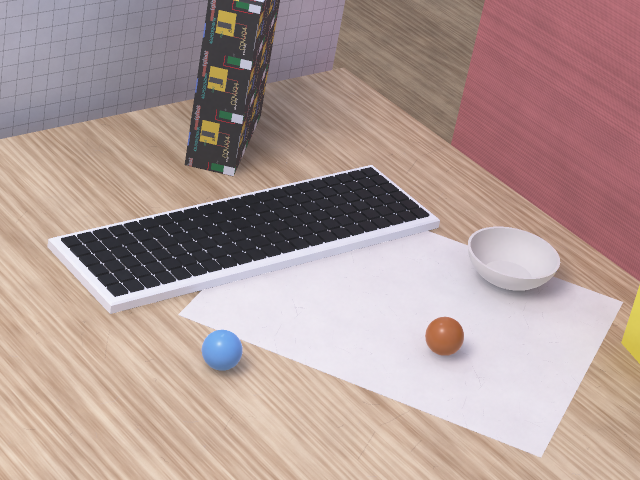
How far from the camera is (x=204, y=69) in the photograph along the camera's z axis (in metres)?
1.942

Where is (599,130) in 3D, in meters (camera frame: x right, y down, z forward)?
(0.372, -0.146, 2.305)

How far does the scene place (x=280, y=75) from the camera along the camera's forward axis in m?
2.277

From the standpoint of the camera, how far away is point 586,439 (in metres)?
1.694

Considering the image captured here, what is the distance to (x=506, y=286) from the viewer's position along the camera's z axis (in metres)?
1.874

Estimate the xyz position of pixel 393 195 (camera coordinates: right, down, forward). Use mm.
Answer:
(85, -51, 1997)

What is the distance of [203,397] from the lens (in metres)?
1.650

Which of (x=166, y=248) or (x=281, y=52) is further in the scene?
(x=281, y=52)

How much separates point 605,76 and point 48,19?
2.443ft

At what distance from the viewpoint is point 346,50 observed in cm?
397.3

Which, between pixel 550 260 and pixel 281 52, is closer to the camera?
pixel 550 260

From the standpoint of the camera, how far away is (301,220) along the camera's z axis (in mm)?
1919

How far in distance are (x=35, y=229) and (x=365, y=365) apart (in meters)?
0.390

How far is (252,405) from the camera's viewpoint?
1.652 meters

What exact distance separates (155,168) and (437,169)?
34.9cm

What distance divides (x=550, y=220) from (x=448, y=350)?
35.0 centimetres

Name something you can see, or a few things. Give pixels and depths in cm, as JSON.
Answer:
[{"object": "bowl", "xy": [512, 258], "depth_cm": 194.2}, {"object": "keyboard", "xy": [239, 237], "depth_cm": 186.7}]

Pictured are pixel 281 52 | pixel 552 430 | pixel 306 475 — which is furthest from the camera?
pixel 281 52
